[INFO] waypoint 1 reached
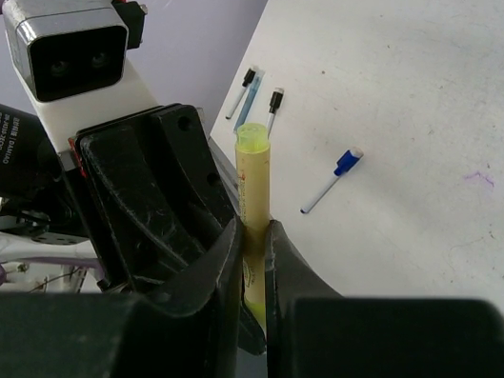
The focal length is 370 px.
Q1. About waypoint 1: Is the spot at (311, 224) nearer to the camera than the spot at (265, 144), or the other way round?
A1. spot at (265, 144)

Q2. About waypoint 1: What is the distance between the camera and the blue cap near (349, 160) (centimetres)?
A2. 41.7

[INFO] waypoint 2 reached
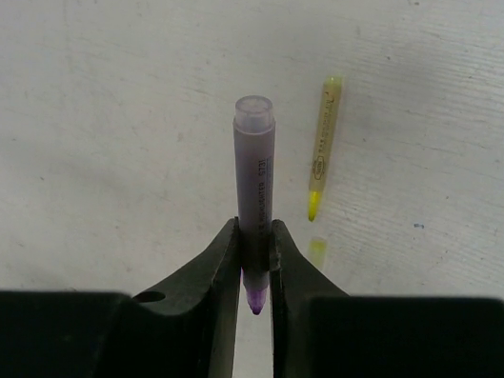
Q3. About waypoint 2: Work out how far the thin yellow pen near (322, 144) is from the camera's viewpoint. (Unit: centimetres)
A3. 25.6

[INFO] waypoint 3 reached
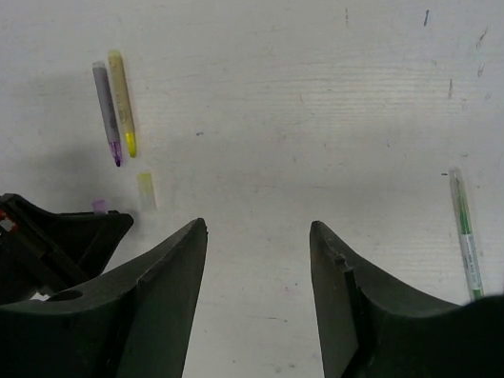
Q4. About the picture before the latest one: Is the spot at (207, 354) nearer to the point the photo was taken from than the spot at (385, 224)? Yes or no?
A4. Yes

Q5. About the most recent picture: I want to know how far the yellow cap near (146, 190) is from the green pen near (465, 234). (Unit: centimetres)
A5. 30.3

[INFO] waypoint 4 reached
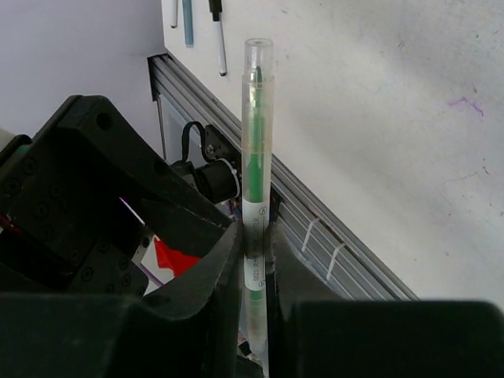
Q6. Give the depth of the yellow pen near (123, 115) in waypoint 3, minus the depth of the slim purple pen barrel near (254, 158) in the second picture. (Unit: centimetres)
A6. 26.7

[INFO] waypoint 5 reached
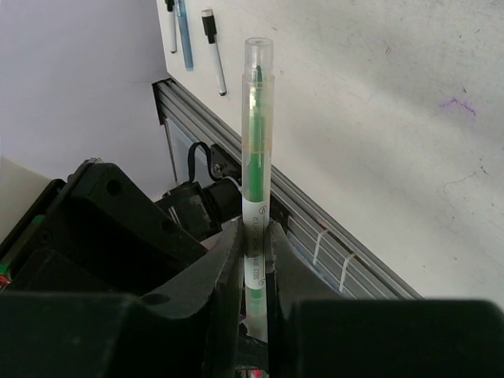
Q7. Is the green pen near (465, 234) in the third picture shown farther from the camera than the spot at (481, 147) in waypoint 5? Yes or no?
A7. Yes

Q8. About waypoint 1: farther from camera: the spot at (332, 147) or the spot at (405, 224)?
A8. spot at (332, 147)

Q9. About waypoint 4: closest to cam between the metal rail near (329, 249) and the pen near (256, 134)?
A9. pen

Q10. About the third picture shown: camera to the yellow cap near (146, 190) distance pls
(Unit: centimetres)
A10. 39.2

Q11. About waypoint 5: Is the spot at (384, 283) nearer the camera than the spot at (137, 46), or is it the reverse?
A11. spot at (384, 283)

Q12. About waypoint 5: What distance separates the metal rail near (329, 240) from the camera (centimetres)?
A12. 46.2

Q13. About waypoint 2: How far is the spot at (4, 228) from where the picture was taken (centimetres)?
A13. 42.7

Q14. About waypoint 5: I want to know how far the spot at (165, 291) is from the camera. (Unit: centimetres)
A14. 8.1

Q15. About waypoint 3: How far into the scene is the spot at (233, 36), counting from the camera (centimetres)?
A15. 33.8

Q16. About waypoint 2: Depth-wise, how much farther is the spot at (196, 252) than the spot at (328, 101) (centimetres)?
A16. 9.1

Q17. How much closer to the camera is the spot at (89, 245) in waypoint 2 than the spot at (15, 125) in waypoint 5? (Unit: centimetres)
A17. 26.6

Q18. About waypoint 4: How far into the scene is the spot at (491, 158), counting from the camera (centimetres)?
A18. 24.8

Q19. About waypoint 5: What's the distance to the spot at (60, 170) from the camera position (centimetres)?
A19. 74.2

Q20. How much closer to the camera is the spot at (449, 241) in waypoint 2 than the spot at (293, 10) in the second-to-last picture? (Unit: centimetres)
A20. 11.1

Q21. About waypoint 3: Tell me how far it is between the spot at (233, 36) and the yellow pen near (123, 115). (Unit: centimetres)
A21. 13.4

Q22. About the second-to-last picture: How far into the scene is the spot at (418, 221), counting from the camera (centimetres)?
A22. 32.2

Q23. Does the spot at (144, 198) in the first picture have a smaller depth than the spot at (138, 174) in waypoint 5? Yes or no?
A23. Yes

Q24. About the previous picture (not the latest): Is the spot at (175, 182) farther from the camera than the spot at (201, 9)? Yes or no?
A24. No

